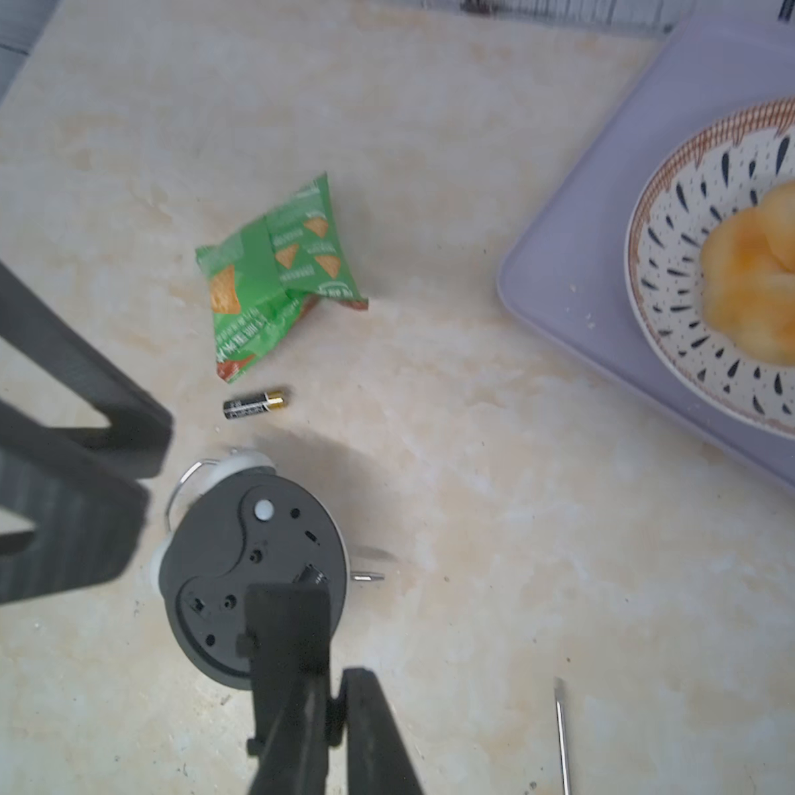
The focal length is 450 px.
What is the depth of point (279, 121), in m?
0.398
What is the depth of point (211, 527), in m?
0.272
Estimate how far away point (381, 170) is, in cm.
36.4
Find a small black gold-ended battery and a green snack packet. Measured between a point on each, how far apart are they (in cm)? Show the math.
Small black gold-ended battery: pixel (268, 401), depth ≈ 33.1 cm
Green snack packet: pixel (312, 266), depth ≈ 29.5 cm
Offset in the image plane ≈ 8.9 cm
Depth offset = 33.1 - 29.5 = 3.6 cm
Straight-line distance = √(offset in the image plane² + depth offset²) = √(8.9² + 3.6²) = 9.6 cm
